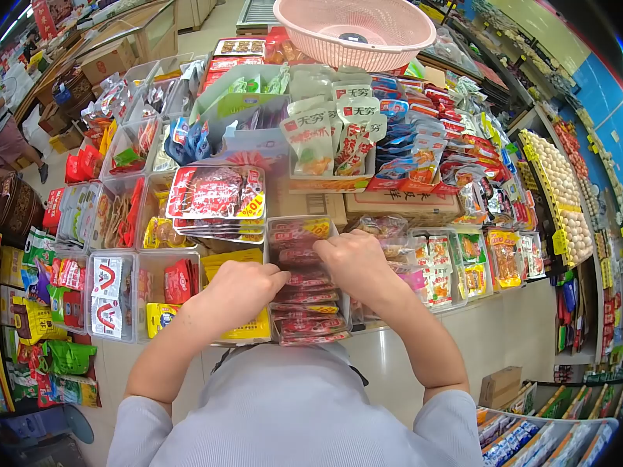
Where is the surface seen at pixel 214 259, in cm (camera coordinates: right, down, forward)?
(-17.9, 4.8, 41.7)

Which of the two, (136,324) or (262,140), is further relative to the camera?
(136,324)

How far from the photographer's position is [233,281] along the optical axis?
0.267 meters

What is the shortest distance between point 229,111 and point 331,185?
21.9 centimetres

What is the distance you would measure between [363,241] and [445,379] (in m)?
0.250

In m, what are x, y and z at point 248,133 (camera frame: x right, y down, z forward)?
(-0.088, -0.142, 0.309)

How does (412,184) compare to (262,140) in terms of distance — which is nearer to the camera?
(262,140)

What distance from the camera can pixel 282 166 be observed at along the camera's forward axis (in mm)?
414

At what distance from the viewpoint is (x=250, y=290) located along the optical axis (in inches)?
10.42

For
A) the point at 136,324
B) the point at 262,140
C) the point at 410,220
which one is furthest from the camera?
the point at 410,220

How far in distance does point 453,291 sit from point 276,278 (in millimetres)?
473

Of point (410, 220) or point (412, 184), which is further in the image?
point (410, 220)

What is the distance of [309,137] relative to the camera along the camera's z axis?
32.3 centimetres

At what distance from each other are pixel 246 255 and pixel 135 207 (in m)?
0.285

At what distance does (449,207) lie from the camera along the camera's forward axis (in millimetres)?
468

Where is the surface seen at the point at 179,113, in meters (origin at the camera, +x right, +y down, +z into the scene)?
(-0.368, -0.341, 0.535)

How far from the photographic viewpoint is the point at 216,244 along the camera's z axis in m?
0.485

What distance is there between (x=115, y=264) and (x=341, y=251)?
1.579ft

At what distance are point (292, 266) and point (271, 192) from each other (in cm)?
14.1

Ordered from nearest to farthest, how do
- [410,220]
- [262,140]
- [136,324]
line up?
[262,140] < [136,324] < [410,220]

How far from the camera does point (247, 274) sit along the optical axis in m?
0.273

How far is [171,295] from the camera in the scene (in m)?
0.460

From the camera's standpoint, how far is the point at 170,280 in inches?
18.13
